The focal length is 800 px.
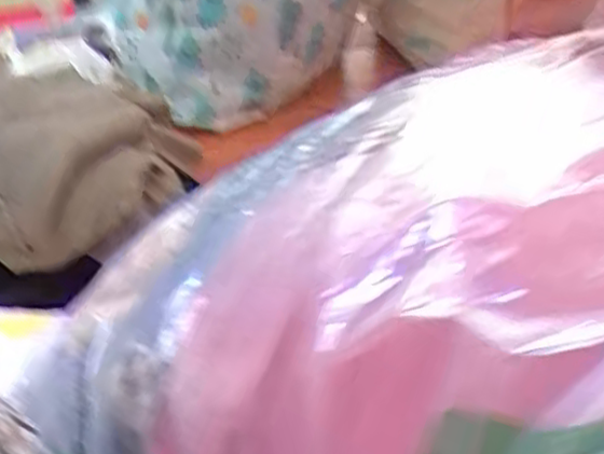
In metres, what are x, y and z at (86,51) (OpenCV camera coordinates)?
(-0.362, -0.296, 1.341)

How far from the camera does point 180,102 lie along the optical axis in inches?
50.52

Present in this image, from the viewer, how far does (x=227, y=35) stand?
4.156 feet

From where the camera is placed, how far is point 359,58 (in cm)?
153.0

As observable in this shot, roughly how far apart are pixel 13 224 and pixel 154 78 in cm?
46.1

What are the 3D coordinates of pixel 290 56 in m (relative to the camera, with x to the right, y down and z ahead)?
(-0.018, -0.270, 1.274)

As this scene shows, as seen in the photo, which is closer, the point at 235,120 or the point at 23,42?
the point at 235,120

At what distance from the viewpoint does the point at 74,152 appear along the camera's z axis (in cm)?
91.7

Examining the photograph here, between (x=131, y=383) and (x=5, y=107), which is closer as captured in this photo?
(x=131, y=383)

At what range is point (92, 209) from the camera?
0.89 m

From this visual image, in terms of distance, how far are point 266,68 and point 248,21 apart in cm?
7.9

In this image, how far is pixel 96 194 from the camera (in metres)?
0.89

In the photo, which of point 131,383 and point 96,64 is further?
point 96,64

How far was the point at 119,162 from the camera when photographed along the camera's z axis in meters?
0.92

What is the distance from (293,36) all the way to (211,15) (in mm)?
132

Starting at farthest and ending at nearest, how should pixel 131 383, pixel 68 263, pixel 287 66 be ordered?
1. pixel 287 66
2. pixel 68 263
3. pixel 131 383

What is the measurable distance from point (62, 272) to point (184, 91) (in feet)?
1.57

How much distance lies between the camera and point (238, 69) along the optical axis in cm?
129.1

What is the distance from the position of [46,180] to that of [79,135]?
67 millimetres

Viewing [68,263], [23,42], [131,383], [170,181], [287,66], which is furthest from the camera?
[23,42]

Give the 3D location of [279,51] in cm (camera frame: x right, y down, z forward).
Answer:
(-3.5, -27.7, 127.0)

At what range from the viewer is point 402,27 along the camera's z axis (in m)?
1.41

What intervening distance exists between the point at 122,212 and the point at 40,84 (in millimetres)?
235
